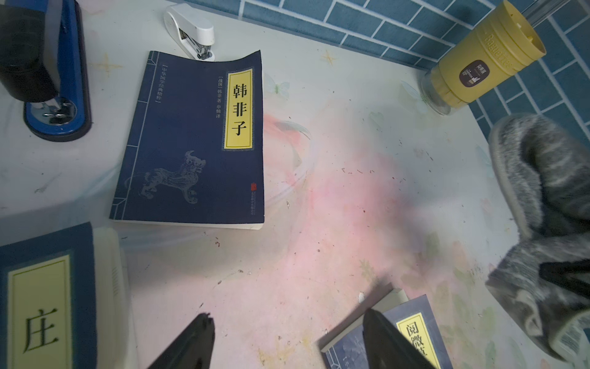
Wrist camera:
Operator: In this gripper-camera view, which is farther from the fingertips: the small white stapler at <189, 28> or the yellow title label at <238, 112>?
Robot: small white stapler
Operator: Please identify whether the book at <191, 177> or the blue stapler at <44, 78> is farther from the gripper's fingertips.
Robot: blue stapler
